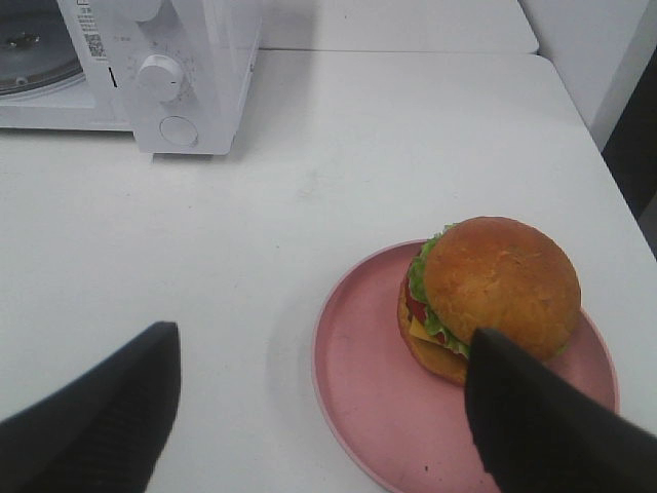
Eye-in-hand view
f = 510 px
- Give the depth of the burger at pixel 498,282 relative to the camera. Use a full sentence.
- Relative to the camera, the burger at pixel 498,282 sits at a depth of 31.1 cm.
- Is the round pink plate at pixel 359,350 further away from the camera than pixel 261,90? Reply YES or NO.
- NO
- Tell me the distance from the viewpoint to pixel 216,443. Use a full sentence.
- Pixel 216,443 is at a depth of 34.8 cm.
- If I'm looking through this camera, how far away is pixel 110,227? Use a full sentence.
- From the lens, pixel 110,227 is about 48.2 cm away.
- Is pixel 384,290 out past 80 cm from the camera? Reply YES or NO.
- NO
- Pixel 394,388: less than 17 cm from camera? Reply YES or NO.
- NO
